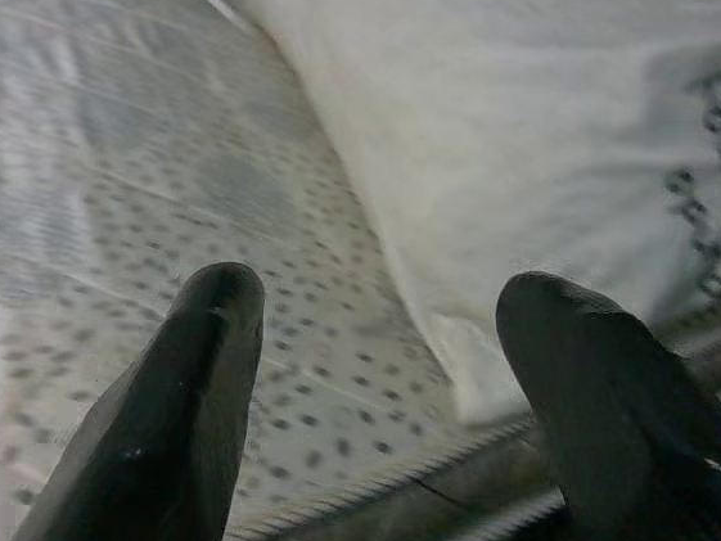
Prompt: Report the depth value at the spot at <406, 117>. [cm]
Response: 34.9 cm, roughly.

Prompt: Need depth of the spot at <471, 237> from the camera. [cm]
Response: 29.9 cm from the camera.

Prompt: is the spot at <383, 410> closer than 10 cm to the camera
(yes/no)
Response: No

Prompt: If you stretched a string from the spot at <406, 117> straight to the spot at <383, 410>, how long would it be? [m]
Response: Roughly 0.190 m.

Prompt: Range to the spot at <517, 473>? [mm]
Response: Close to 299 mm.

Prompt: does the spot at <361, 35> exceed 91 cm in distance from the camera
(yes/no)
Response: No

